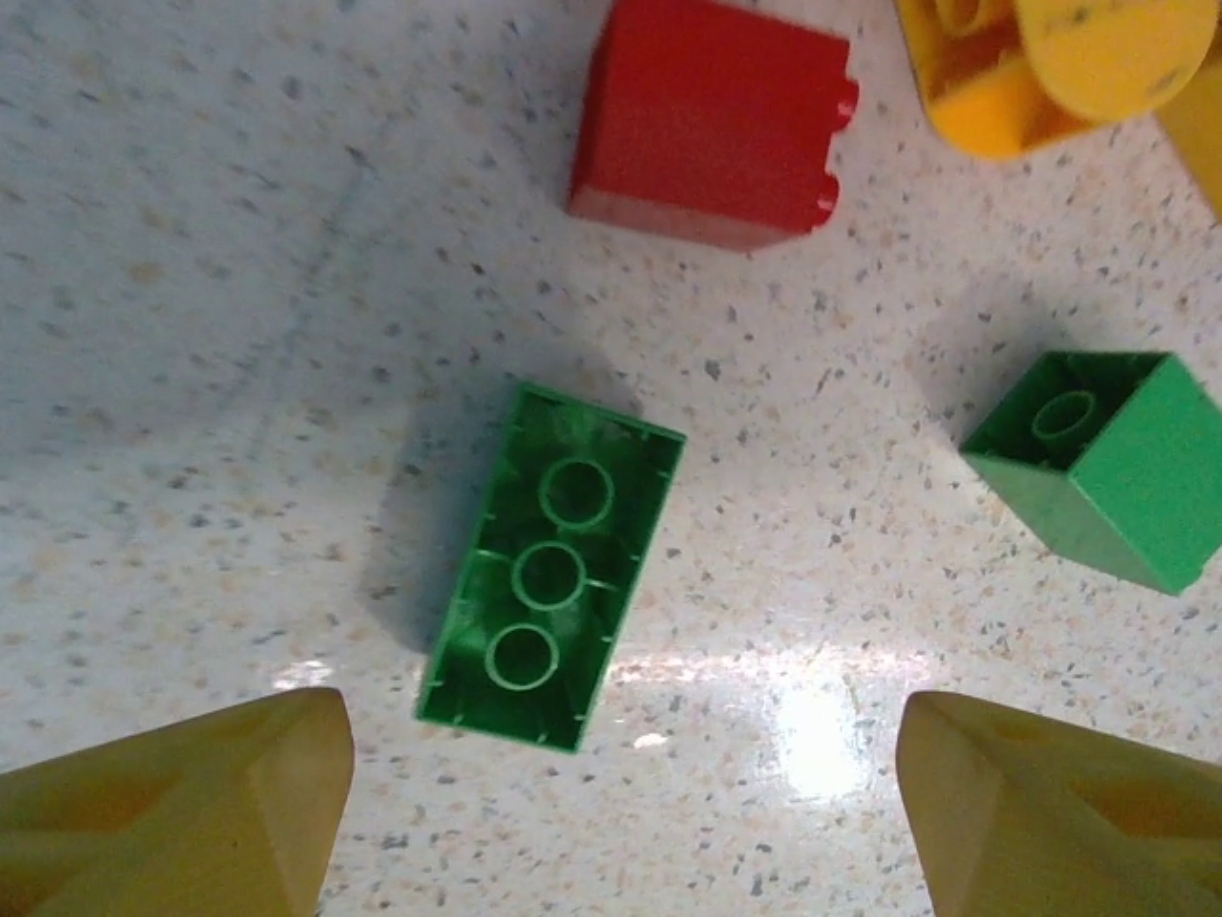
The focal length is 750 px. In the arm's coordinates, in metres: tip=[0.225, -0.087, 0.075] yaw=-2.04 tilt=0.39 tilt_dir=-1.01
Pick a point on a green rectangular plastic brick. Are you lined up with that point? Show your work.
Green rectangular plastic brick: pixel (550, 564)
Spot straight below the gripper: (574, 613)
Gap right in the picture ≈ -0.003 m
Gap up in the picture ≈ 0.008 m
Picture right, in the arm's axes = (cos(yaw), sin(yaw)) = (cos(-2.04), sin(-2.04)) = (-0.452, -0.892)
Picture up, in the arm's axes = (-sin(yaw), cos(yaw)) = (0.892, -0.452)
Move = gap right × picture right + gap up × picture up = -0.003 × (-0.452, -0.892) + 0.008 × (0.892, -0.452) = (0.008, -0.001) m
Goal = tip + move = (0.225, -0.087) + (0.008, -0.001) = (0.233, -0.088) m
Distance to move = √(0.008² + (-0.001)²) = 0.008 m
Lined up (within 0.02 m)? 0.008 < 0.02, so yes
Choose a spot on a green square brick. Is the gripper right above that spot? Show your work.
Green square brick: pixel (1098, 469)
Spot straight below the gripper: (574, 613)
Gap right in the picture ≈ 0.099 m
Gap up in the picture ≈ 0.024 m
Picture right, in the arm's axes = (cos(yaw), sin(yaw)) = (cos(-2.04), sin(-2.04)) = (-0.452, -0.892)
Picture up, in the arm's axes = (-sin(yaw), cos(yaw)) = (0.892, -0.452)
Move = gap right × picture right + gap up × picture up = 0.099 × (-0.452, -0.892) + 0.024 × (0.892, -0.452) = (-0.023, -0.099) m
Goal = tip + move = (0.225, -0.087) + (-0.023, -0.099) = (0.202, -0.186) m
Distance to move = √((-0.023)² + (-0.099)²) = 0.102 m
Lined up (within 0.02 m)? 0.102 ≥ 0.02, so no
